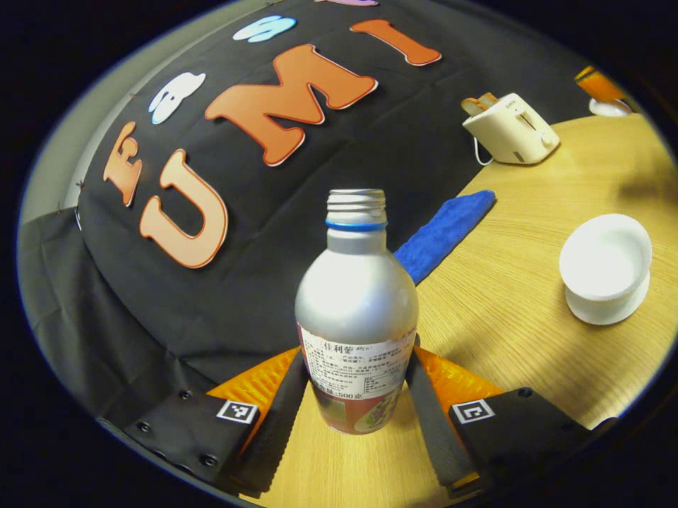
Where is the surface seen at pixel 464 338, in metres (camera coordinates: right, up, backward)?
(0.148, -0.114, -0.221)

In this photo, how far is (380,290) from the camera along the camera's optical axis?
0.300ft

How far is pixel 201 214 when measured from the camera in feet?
1.629

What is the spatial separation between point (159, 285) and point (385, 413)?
75.5 cm

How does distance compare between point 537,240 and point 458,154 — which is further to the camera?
point 458,154

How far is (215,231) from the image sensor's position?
508 millimetres

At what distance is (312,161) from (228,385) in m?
0.489

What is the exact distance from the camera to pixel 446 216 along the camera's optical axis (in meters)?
0.488

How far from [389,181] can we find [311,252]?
0.879 ft

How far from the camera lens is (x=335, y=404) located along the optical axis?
0.346ft

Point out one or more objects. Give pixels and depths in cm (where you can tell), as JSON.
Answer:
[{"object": "water bottle", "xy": [357, 310]}, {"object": "teacup", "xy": [606, 264]}, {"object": "bench", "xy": [521, 296], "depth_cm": 19.2}]

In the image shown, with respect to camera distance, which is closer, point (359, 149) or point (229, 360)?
point (359, 149)

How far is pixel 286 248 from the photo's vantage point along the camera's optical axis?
530mm

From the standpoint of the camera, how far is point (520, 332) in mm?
160

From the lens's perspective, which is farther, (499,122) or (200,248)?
(200,248)

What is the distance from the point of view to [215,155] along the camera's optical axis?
1.476 ft

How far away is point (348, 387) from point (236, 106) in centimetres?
64.1

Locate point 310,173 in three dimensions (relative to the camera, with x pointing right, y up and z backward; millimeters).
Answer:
(-66, 206, -475)
